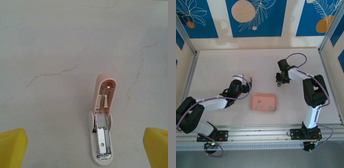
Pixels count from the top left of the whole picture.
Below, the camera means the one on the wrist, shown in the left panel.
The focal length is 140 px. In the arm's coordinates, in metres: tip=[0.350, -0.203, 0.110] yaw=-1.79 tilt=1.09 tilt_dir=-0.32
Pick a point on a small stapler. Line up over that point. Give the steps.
Small stapler: pixel (101, 122)
Where the gripper would land: (71, 156)
Error right in the image ≈ 0.035 m
Error up in the image ≈ 0.037 m
Image right, in the arm's axes = (cos(yaw), sin(yaw)) = (cos(-1.79), sin(-1.79)) = (-0.217, -0.976)
Image up, in the arm's axes = (-sin(yaw), cos(yaw)) = (0.976, -0.217)
Move = error right × image right + error up × image up = 0.035 × (-0.217, -0.976) + 0.037 × (0.976, -0.217) = (0.029, -0.042) m
Goal = tip + move = (0.350, -0.203) + (0.029, -0.042) = (0.379, -0.245) m
Length of the move = √(0.029² + (-0.042)²) = 0.051 m
Lined up before the move (within 0.02 m)? 0.051 ≥ 0.02, so no
